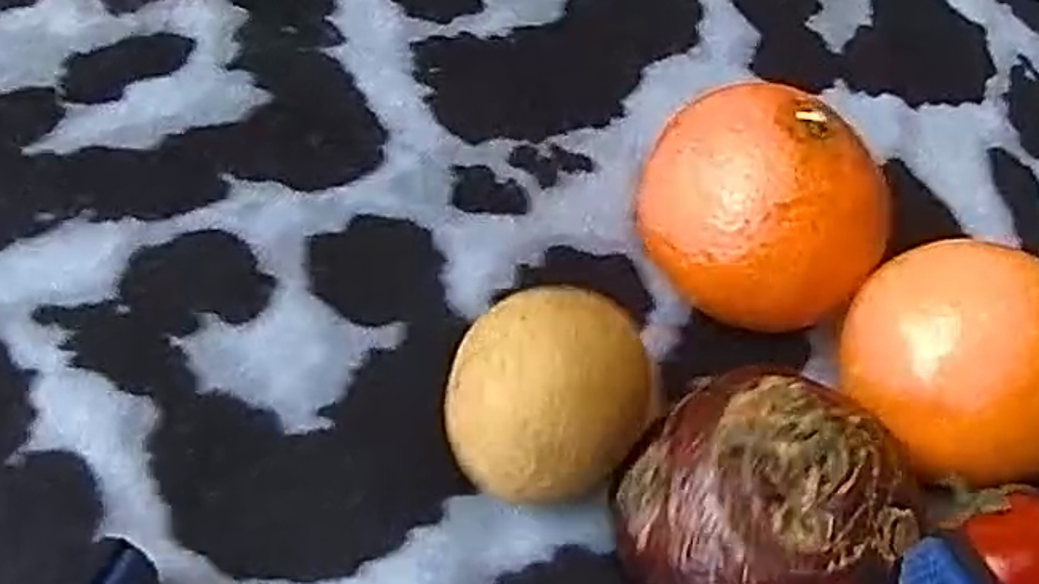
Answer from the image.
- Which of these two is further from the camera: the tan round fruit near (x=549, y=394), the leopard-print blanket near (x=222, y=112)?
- Looks like the leopard-print blanket.
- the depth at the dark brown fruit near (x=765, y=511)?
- 113 mm or so.
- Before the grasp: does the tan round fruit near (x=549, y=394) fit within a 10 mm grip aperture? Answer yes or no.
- no
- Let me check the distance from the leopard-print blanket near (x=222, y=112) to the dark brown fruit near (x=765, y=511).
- Straight line: 111 mm.
